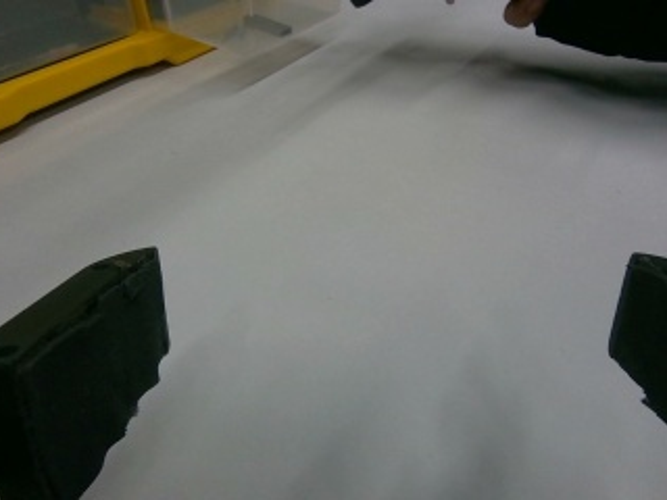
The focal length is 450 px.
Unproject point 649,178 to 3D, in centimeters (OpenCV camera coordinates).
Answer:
(17.1, -3.9, 23.9)

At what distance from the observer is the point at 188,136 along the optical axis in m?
0.258

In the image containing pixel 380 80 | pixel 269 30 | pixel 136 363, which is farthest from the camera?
pixel 380 80

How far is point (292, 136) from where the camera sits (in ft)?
0.855

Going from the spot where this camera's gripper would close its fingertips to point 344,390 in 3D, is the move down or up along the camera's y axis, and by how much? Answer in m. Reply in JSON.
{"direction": "down", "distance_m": 0.039}

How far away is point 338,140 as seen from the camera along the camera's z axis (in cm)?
25.8

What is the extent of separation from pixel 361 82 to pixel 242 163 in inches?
4.92

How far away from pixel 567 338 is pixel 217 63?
0.970 ft

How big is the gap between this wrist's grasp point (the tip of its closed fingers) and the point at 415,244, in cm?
8.7

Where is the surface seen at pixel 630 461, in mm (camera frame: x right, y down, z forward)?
(88, 63, 131)

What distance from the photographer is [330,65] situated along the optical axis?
0.335 m

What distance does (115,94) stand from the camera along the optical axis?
0.292 metres

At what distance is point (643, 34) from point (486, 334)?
0.255 meters

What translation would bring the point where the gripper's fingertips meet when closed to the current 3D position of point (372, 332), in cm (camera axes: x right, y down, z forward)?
(0.1, 2.3, 5.1)

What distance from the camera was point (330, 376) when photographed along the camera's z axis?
15.0cm

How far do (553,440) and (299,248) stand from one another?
116 mm

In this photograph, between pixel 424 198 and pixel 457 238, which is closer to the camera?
pixel 457 238

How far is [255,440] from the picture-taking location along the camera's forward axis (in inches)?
5.27

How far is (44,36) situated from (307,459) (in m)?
0.270

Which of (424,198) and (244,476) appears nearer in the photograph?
(244,476)

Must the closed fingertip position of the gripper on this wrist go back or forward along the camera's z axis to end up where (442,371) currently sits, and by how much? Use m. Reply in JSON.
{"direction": "forward", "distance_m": 0.039}

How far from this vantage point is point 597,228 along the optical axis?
0.208 m

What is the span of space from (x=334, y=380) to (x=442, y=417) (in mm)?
36

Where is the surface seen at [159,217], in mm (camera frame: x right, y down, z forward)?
(-79, -15, 206)

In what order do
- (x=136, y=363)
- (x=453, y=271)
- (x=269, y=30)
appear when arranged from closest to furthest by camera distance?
1. (x=136, y=363)
2. (x=453, y=271)
3. (x=269, y=30)

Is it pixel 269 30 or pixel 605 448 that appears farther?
pixel 269 30

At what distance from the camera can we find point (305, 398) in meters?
0.143
